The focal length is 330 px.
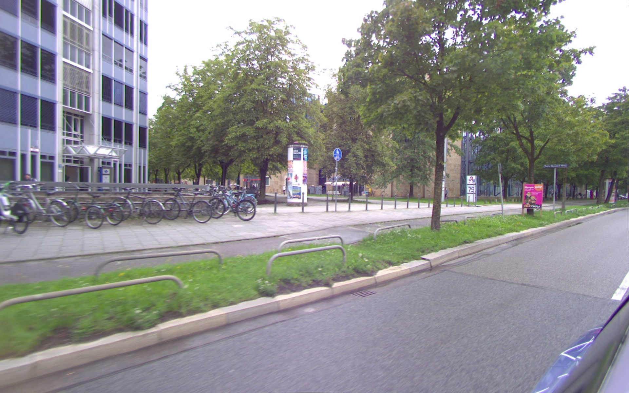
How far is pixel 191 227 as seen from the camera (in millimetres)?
9426

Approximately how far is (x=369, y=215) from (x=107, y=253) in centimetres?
1022

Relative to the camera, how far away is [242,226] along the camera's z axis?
401 inches

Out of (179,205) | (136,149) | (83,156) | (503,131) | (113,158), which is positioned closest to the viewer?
(179,205)

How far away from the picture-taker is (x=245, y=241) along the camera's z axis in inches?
318

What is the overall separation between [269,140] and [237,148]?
3633 mm

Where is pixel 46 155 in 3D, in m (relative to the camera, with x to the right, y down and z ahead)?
(-17.30, -2.37, 21.35)

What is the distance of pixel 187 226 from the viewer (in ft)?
32.2

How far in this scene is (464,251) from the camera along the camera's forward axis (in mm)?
8142

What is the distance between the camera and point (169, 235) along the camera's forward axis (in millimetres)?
8113

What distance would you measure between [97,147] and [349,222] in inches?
755

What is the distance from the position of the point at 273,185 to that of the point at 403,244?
196 feet

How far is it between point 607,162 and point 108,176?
5307cm

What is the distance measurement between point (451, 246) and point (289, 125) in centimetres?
1586

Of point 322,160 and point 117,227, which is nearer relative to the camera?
point 117,227

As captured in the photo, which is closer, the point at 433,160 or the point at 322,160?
the point at 322,160

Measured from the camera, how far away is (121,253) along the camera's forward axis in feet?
20.9

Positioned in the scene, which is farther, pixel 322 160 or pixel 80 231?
pixel 322 160

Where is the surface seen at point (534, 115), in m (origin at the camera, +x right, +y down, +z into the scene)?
(11.03, -3.67, 15.97)

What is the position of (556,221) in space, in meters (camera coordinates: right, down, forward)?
(11.66, 1.34, 15.44)

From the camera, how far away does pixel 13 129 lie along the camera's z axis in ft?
63.1

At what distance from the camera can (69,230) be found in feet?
26.9

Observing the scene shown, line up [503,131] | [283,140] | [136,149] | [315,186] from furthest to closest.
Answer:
[315,186] → [503,131] → [136,149] → [283,140]
